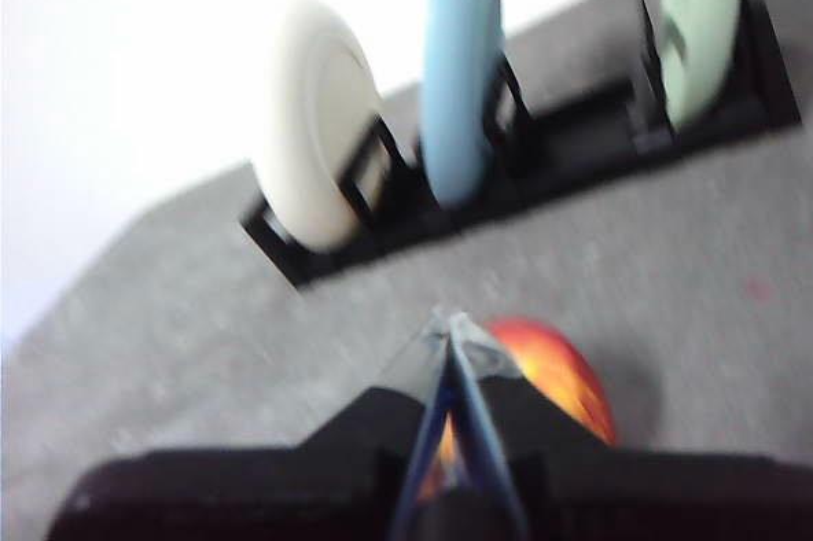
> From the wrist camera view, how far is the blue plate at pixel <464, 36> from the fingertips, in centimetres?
About 25.9 cm
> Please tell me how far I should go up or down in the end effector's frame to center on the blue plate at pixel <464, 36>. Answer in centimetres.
3.6 cm up
